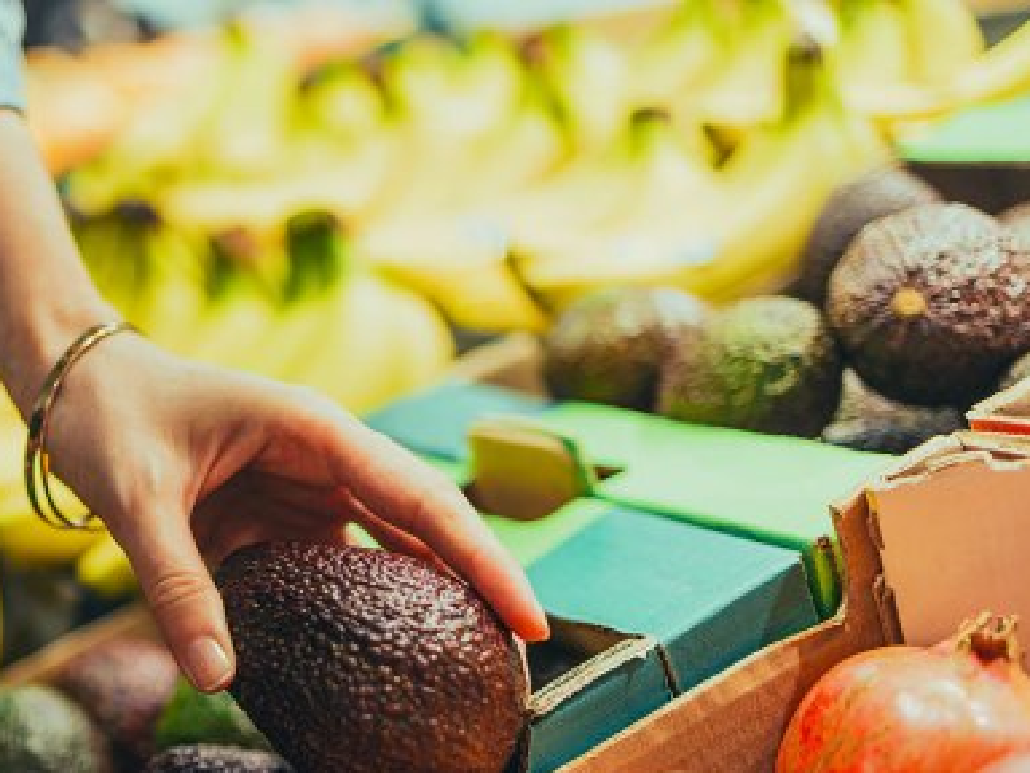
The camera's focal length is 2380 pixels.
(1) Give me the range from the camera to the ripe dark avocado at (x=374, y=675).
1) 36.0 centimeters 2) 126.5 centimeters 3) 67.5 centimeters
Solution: 3
